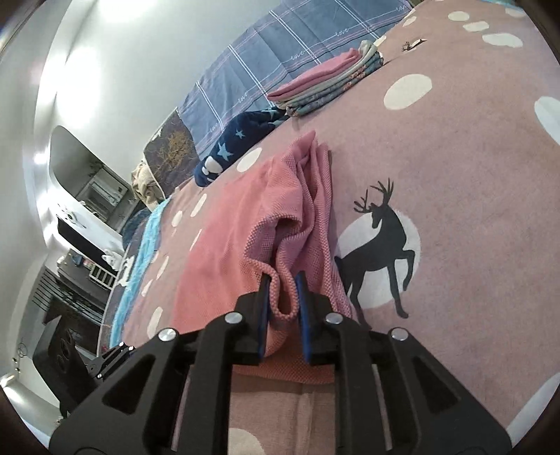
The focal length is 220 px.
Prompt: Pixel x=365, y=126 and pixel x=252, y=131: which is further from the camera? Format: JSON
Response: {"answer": "pixel x=252, y=131"}

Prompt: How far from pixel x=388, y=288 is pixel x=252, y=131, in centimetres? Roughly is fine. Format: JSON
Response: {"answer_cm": 46}

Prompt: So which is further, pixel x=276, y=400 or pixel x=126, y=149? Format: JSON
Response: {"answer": "pixel x=126, y=149"}

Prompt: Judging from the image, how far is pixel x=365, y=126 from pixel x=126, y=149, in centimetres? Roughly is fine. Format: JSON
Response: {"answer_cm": 197}

